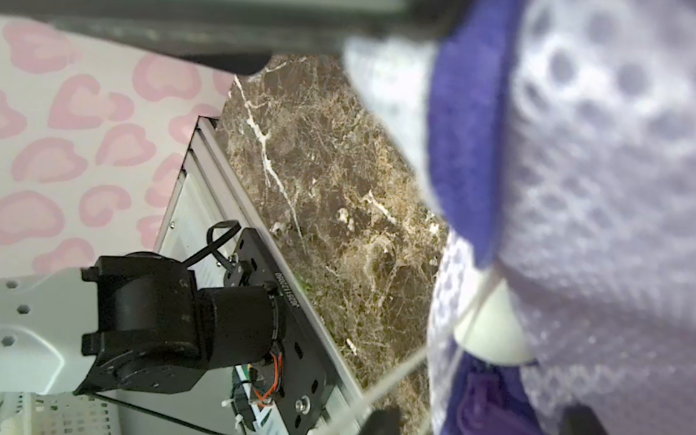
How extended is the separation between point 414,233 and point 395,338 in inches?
2.83

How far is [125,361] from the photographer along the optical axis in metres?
0.38

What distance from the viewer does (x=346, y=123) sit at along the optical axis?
43.0 cm

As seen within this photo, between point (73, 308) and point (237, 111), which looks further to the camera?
point (237, 111)

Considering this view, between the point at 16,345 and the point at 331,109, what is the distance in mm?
257

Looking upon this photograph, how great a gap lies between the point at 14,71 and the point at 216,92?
19.3 centimetres

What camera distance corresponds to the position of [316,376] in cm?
41.8

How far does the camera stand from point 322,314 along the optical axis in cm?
43.7

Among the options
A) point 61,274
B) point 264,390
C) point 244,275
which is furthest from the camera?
point 244,275

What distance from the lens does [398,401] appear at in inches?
13.92

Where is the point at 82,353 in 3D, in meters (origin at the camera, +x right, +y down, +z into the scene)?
(-0.154, 0.075, 0.355)

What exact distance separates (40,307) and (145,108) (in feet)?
1.20

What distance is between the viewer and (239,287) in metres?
0.47

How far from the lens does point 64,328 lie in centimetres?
35.5

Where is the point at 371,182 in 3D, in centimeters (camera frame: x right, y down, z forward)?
(2.2, -2.7, 39.6)

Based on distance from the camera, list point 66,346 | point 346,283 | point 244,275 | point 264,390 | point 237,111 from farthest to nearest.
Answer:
point 237,111 > point 244,275 > point 264,390 > point 346,283 > point 66,346

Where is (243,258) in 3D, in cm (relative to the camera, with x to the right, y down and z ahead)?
(-9.8, 3.6, 53.7)

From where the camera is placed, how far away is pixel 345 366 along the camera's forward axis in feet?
1.33

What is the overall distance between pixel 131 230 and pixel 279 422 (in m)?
0.40

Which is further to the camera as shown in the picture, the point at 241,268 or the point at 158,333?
the point at 241,268

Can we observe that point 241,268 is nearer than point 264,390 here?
No

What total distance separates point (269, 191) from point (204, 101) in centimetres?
22.2

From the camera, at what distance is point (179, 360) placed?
0.40 metres
